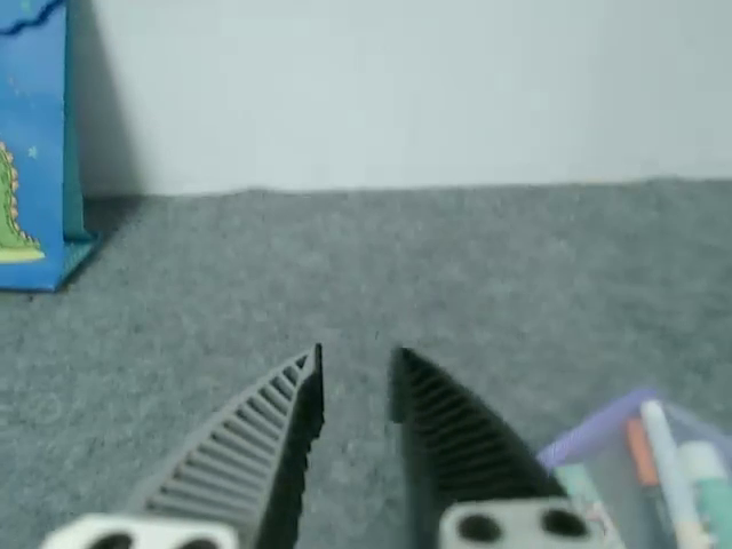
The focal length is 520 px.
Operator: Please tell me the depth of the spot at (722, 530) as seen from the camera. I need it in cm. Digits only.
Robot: 24.1
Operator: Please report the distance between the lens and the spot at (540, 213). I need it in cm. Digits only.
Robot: 49.2
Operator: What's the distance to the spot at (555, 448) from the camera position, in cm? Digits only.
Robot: 28.6
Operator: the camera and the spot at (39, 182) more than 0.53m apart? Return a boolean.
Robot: false
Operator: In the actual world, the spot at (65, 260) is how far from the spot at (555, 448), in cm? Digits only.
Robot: 38.3
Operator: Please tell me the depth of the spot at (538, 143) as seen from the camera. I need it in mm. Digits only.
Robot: 515
